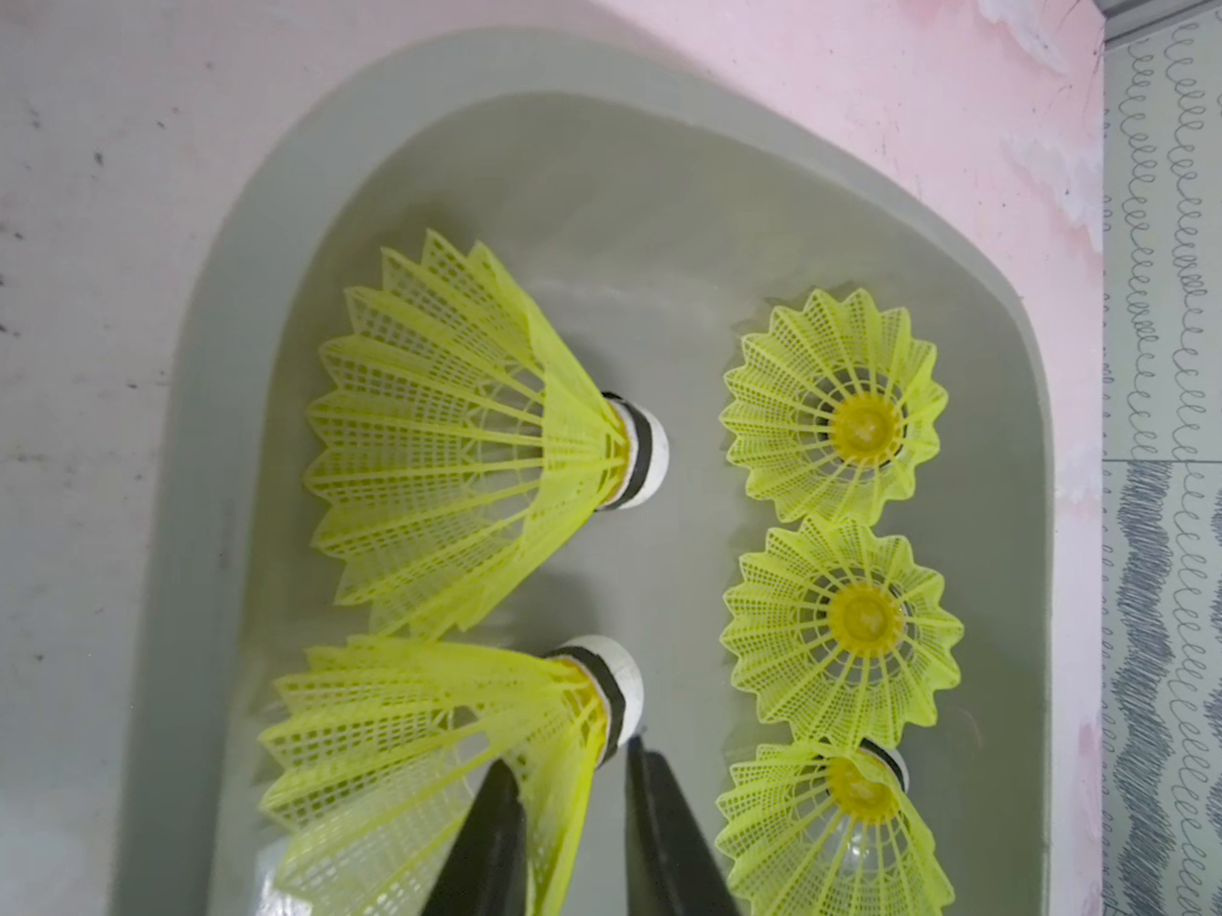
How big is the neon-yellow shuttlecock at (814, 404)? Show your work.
Actual size: about 5.8 cm
Opposite edges: (732, 401), (942, 410)
Apparent size = sqrt((942 - 732)^2 + (410 - 401)^2) = 210 px
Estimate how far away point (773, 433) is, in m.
0.196
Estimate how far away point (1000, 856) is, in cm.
21.3
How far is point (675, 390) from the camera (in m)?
0.183
